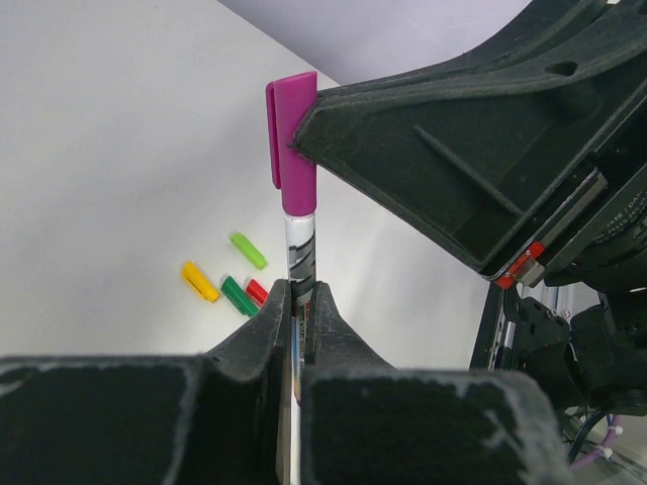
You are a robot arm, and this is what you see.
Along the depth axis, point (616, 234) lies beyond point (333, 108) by 5.5 cm.
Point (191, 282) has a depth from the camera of 34.6 cm.
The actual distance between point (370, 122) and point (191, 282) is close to 27.8 cm.
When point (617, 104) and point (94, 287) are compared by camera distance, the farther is point (94, 287).
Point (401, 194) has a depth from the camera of 12.2 cm.
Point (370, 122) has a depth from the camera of 10.8 cm.
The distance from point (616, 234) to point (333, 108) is 13.3 cm.
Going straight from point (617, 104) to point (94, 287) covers 34.9 cm.
